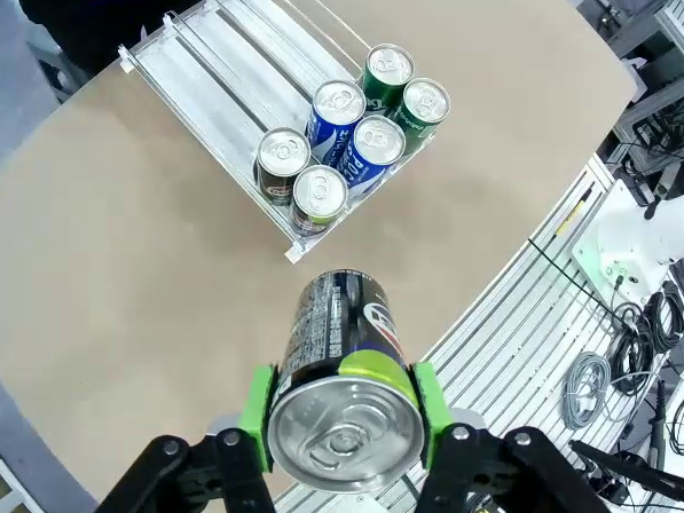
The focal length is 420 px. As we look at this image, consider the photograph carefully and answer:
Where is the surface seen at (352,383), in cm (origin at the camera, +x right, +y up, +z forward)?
(0.3, -3.6, 11.3)

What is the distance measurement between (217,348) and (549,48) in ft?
2.394

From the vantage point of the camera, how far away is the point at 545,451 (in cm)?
9.0

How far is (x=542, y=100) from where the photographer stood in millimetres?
595

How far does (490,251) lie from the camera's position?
0.543 meters

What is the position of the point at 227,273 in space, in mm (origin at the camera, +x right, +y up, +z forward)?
(-137, -20, 480)

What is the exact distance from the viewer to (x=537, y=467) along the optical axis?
0.084 m

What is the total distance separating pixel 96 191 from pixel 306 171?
29.3cm

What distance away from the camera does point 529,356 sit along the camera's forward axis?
680mm

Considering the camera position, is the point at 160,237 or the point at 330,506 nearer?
the point at 160,237

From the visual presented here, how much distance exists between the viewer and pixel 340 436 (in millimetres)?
116

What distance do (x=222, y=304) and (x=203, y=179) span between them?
15.6cm

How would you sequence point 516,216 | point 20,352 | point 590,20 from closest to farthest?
point 20,352 < point 516,216 < point 590,20

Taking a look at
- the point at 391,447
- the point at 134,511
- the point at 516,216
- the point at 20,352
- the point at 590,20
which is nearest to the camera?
the point at 134,511

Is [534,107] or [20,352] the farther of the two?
[534,107]

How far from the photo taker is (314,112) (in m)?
0.380

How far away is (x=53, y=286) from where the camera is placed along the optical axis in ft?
1.432

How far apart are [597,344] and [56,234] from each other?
948mm

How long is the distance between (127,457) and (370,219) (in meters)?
0.439

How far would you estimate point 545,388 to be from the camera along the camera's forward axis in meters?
0.680

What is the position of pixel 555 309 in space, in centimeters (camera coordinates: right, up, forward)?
(39.9, -10.0, 70.0)

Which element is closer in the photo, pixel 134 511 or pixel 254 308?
pixel 134 511

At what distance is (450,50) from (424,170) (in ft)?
0.703
